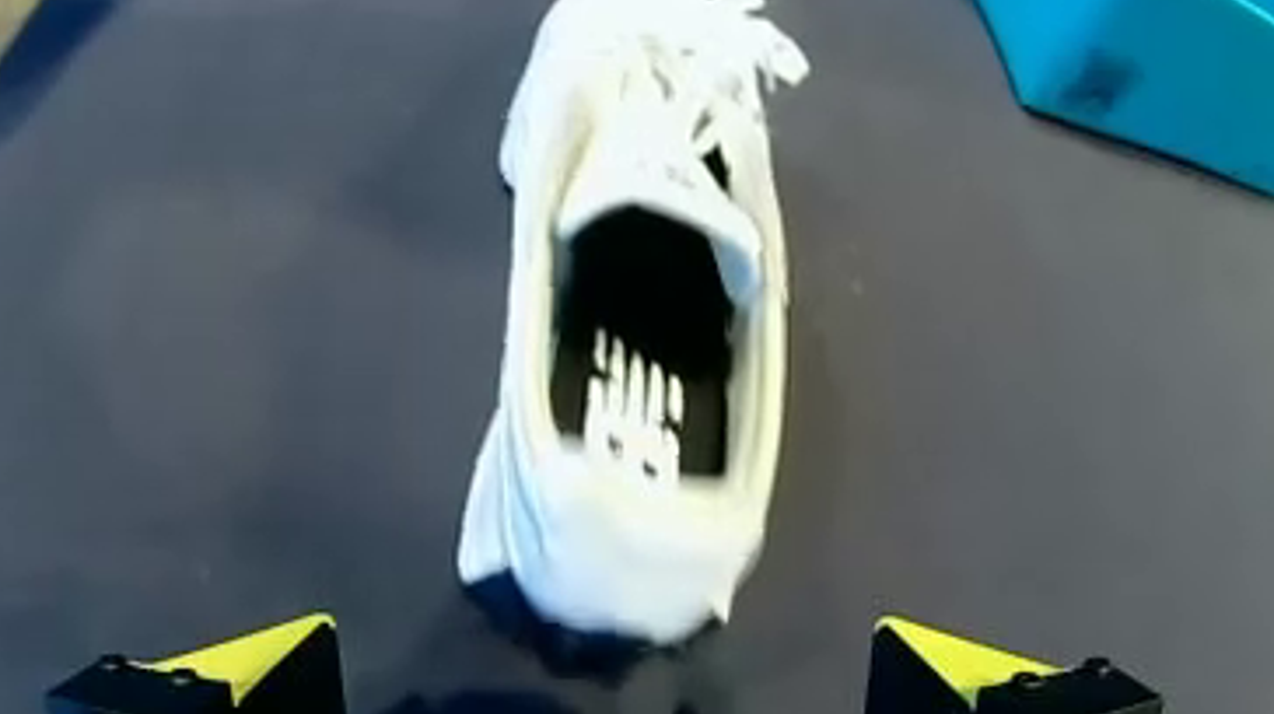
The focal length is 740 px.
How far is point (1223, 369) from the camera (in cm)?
32.1
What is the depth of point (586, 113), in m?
0.20
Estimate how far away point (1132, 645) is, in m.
0.25
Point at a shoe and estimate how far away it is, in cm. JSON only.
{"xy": [656, 449], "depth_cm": 22.8}
